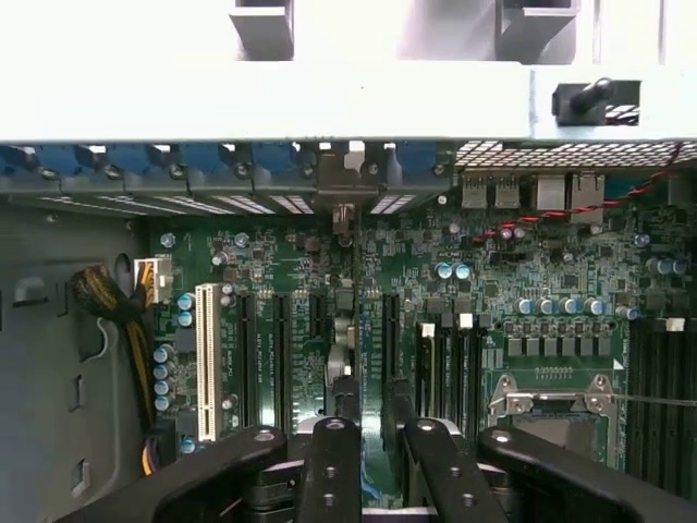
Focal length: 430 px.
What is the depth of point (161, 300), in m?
0.23
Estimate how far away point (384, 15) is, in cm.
25.1
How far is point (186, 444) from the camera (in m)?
0.24
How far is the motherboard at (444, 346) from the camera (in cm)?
24.6
